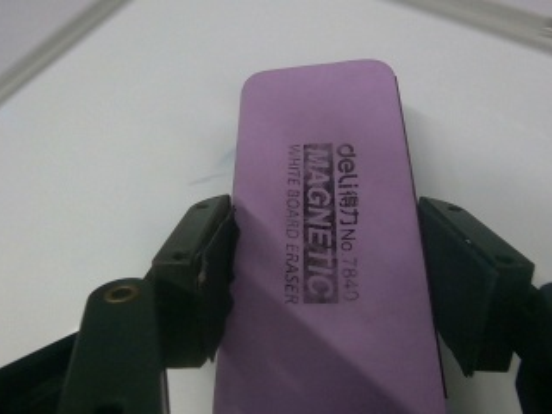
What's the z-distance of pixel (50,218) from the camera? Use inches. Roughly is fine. About 6 inches from the camera.
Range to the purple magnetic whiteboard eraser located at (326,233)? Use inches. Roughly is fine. Around 3 inches.
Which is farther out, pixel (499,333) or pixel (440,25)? pixel (440,25)
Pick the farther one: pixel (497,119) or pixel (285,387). It's pixel (497,119).
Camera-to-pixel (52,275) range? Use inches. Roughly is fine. Estimated at 5 inches.
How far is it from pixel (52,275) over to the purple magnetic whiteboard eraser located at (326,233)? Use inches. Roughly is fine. I get 4 inches.
